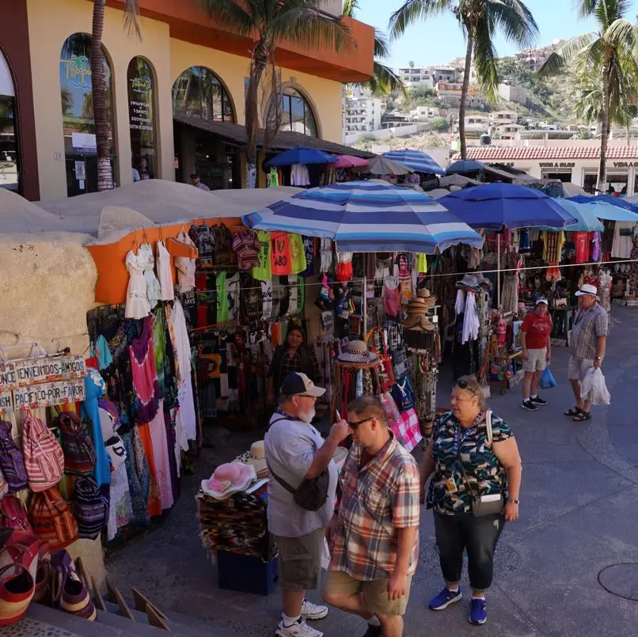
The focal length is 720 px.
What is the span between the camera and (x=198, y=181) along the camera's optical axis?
1596 centimetres

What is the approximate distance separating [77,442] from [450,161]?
41.1 m

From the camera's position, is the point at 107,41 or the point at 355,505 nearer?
the point at 355,505

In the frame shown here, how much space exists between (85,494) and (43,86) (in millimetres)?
11710

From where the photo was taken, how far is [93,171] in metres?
15.9

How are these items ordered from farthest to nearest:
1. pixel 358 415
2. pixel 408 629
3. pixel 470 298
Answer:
pixel 470 298
pixel 408 629
pixel 358 415

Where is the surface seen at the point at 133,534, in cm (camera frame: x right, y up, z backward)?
(-158, -184, -608)

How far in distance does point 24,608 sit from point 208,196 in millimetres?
6093

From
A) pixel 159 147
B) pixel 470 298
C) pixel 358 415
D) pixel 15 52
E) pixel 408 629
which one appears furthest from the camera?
pixel 159 147

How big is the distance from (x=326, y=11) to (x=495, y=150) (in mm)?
20733

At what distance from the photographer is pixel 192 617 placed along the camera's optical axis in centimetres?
499

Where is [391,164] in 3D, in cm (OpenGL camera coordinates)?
(189, 404, -1873)

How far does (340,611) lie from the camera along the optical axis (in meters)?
5.06

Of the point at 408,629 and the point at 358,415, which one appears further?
the point at 408,629

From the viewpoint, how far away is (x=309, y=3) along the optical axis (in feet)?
57.7

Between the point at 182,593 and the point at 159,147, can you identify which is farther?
the point at 159,147

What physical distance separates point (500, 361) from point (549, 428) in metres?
1.95

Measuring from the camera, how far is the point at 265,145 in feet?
59.7

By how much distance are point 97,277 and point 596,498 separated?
5.07 m

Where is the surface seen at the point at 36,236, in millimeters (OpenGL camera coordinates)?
(-1929, 556, -4883)

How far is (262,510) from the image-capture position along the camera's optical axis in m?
5.11

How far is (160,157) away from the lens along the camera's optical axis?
703 inches

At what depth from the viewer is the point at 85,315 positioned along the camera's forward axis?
5027mm
